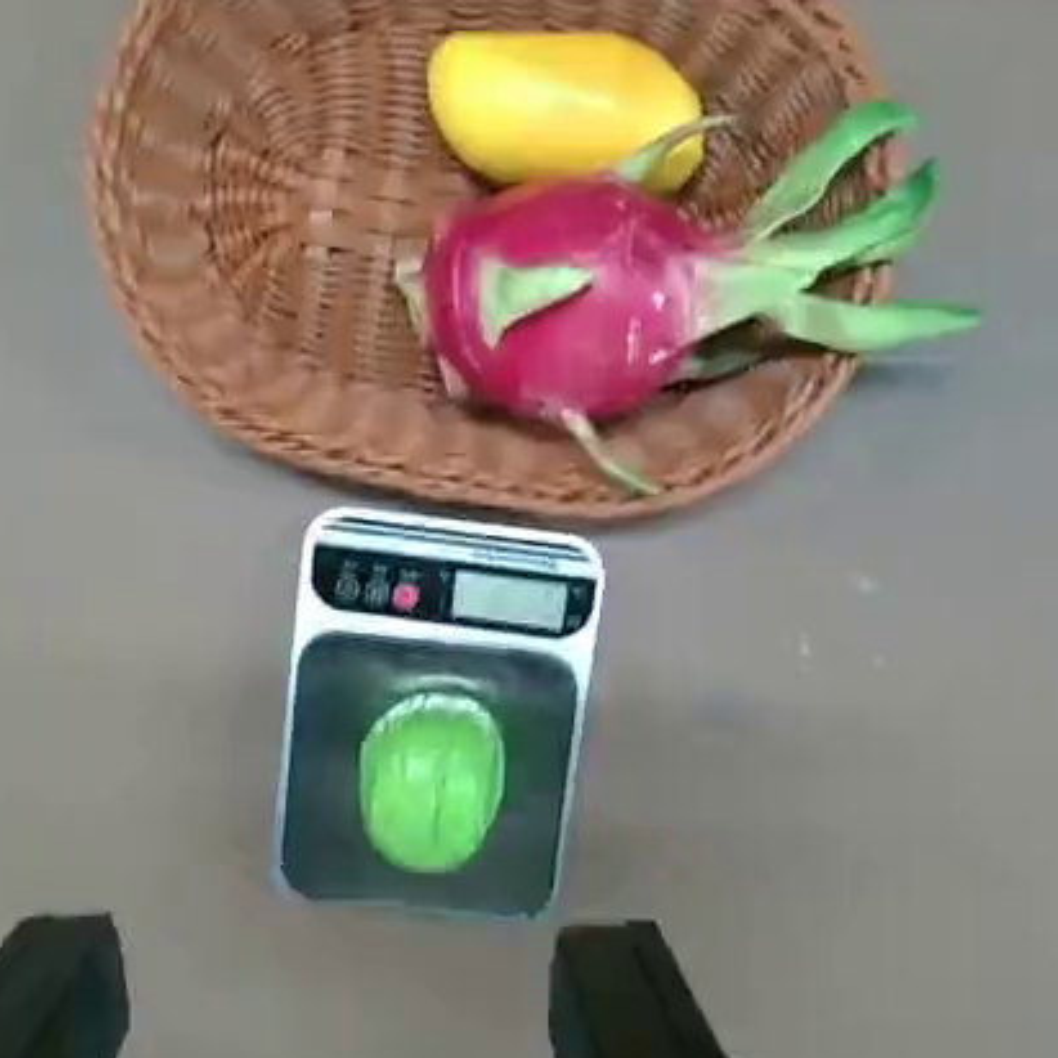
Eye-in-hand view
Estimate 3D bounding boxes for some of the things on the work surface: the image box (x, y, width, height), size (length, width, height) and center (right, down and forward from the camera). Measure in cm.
digital scale: [275, 507, 330, 409]; [19.6, 14.5, 10.3]; [-4.5, 9.6, 45.5] cm

